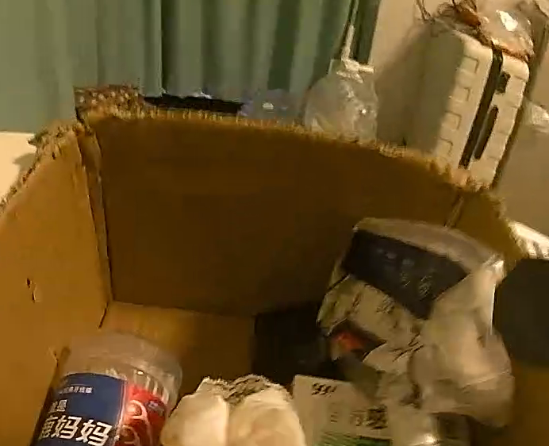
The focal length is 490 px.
(1) How far from the blue-labelled jar at x=98, y=413 is the open cardboard box at x=19, y=309? Measure in m.
Solution: The distance from the open cardboard box at x=19, y=309 to the blue-labelled jar at x=98, y=413 is 0.058 metres.
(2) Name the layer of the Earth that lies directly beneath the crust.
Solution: The mantle
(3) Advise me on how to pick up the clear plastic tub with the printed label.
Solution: Grip its sides gently, keeping it upright.
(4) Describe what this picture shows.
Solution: An open cardboard box holds a clear tub with a blue and red label, a crumpled plastic package and other items, with a green curtain and a white suitcase-like object behind it.
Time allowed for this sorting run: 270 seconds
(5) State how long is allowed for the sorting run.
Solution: 270 seconds
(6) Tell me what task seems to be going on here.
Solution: Items seem to be being put into or taken out of a cardboard box.
